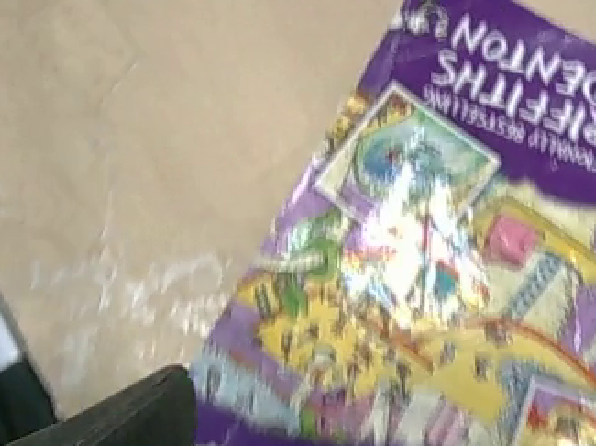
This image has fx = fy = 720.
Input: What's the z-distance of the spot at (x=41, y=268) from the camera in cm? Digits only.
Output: 24.2
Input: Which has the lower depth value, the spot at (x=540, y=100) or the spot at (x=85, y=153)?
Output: spot at (x=540, y=100)
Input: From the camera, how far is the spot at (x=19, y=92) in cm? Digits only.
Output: 26.8
